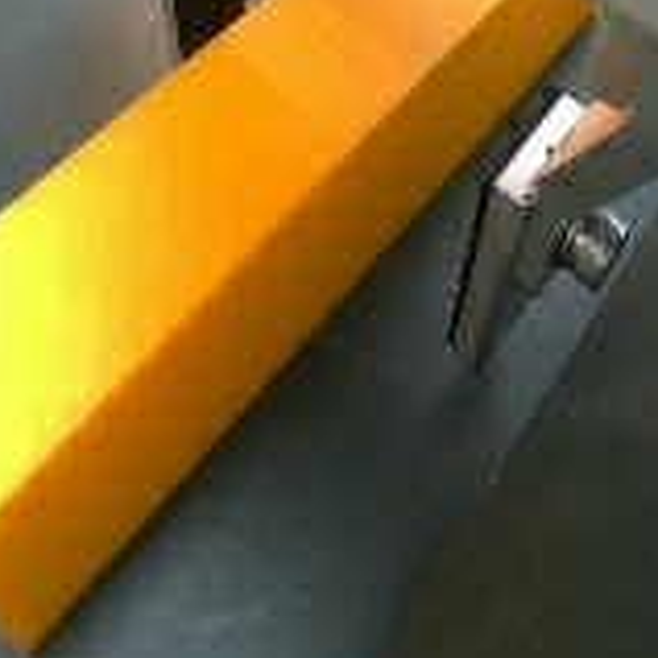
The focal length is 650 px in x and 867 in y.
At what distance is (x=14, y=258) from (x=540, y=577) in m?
0.094

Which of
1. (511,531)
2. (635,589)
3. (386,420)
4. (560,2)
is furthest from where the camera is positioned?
(560,2)

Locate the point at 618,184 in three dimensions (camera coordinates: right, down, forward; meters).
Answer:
(0.041, -0.015, 0.092)

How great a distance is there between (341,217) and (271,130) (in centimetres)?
1.8

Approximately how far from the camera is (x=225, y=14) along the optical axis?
155mm

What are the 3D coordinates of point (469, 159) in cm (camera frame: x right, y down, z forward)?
(3.7, -3.3, 17.1)

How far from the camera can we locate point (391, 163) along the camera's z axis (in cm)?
13.4

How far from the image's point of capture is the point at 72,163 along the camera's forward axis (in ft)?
0.383

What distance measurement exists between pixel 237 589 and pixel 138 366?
4.2 centimetres

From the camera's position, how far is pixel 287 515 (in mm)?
129

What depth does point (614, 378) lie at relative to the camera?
0.122m

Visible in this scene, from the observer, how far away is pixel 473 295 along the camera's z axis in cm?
12.1

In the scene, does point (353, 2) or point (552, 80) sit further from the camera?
point (552, 80)

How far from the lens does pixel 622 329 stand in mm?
130

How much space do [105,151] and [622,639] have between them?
4.04 inches

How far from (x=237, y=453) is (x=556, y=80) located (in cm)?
12.1

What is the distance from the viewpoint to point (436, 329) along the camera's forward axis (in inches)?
5.82

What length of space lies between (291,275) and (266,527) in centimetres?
3.8

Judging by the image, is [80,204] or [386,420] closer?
[80,204]

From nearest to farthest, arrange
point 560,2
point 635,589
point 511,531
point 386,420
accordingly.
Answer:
point 635,589, point 511,531, point 386,420, point 560,2

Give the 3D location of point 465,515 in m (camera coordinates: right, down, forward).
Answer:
(0.027, 0.028, 0.130)

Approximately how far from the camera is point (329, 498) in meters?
0.130

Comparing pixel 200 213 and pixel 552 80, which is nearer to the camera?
pixel 200 213
